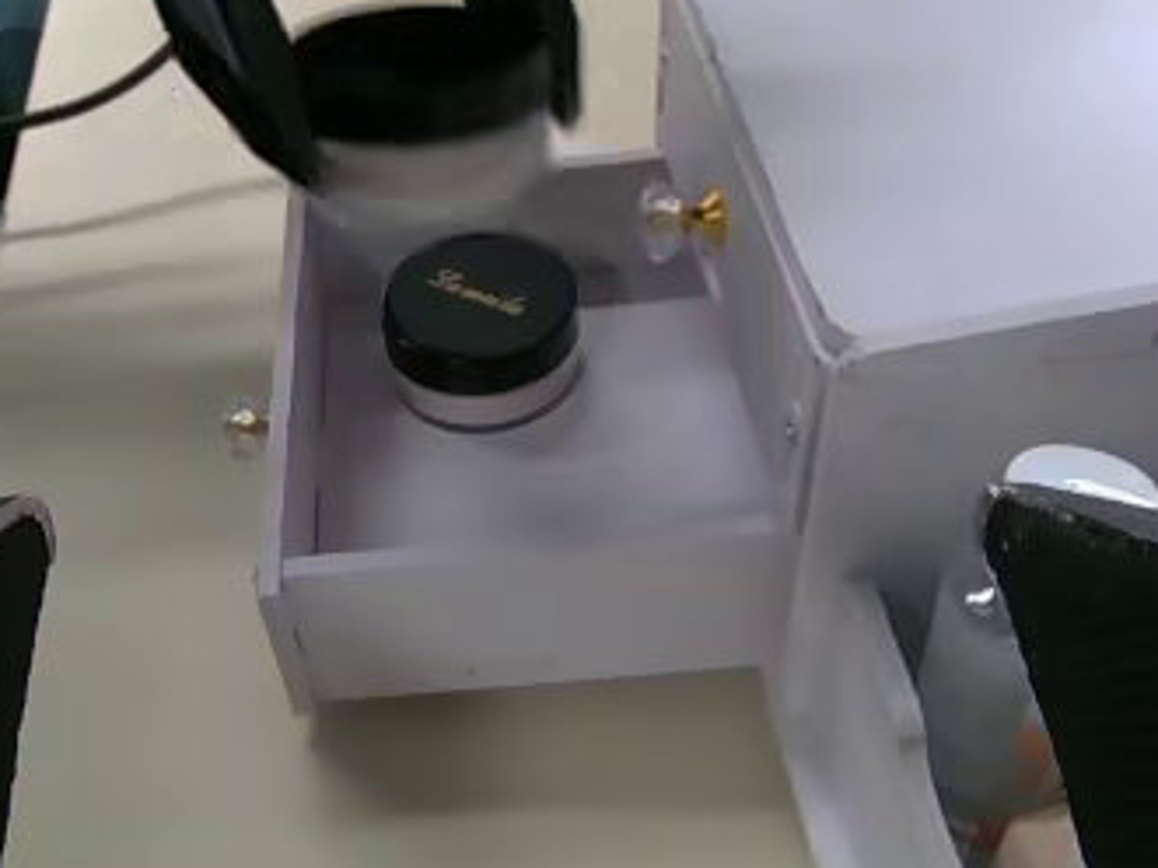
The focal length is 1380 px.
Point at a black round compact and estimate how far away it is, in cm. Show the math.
Pixel: (484, 309)
Opposite edges: (481, 236), (481, 432)
Apparent size = 432 - 236 = 196 px
Actual size: about 5.4 cm
Distance from the camera = focal length * actual size / apparent size = 1380 * 5.4 / 196 = 38.0 cm
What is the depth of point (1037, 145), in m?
0.267
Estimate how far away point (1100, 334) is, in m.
0.228
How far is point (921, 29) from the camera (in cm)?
30.2
